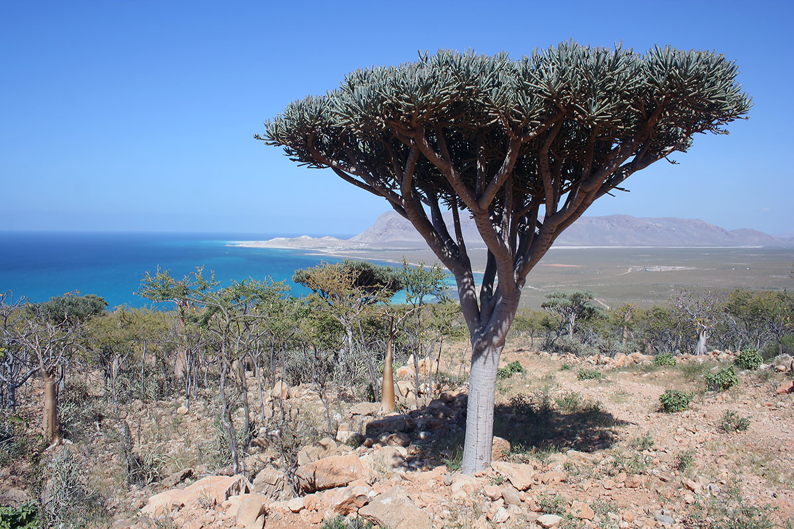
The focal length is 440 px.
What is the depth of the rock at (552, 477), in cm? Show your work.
Endpoints: (538, 478), (566, 475)
Physical size ≈ 39.0 cm
Apparent size = √((566 − 538)² + (478 − 475)²) = 28 px
Distance = focal length × physical size ÷ apparent size = 440 × 39.0 ÷ 28 = 612.9 cm
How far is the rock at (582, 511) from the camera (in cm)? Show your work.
Endpoints: (571, 507), (594, 514)
Physical size ≈ 27.8 cm
Apparent size = √((594 − 571)² + (514 − 507)²) = 24 px
Distance = focal length × physical size ÷ apparent size = 440 × 27.8 ÷ 24 = 509.7 cm
